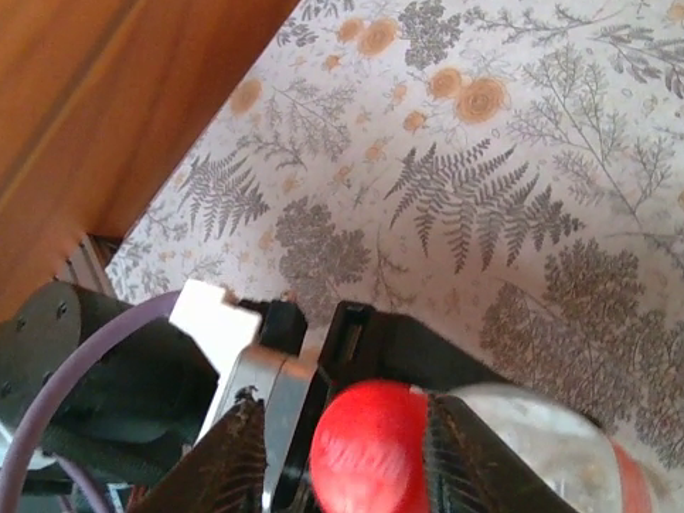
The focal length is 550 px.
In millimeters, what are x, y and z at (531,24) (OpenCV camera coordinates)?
(148, -180, 424)

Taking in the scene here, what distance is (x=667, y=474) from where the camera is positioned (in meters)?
0.286

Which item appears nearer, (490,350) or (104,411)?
(104,411)

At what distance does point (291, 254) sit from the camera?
0.494m

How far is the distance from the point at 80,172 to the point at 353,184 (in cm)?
37.9

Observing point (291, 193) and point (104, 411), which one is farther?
point (291, 193)

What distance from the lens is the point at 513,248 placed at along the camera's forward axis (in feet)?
1.229

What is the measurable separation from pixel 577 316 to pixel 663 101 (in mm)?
149

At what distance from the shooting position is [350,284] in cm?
44.5

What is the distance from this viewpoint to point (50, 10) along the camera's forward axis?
54.6 cm

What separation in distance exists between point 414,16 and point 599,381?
35.6 cm

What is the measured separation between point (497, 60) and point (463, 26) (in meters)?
0.055

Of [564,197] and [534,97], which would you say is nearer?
[564,197]

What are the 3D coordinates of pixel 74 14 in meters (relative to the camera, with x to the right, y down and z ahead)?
(-0.280, -0.252, 0.560)

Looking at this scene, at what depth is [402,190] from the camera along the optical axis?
0.445m

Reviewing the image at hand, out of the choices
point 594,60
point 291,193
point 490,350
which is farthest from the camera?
point 291,193

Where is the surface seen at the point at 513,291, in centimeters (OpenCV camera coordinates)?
(11.3, 2.3, 36.5)

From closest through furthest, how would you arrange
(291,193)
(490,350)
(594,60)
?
(490,350) → (594,60) → (291,193)

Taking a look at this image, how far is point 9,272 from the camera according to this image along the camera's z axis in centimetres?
68.7

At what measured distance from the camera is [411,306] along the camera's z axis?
405 mm

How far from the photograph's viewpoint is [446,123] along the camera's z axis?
441 millimetres

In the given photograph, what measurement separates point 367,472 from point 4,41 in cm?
60.6

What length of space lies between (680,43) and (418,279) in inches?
9.13
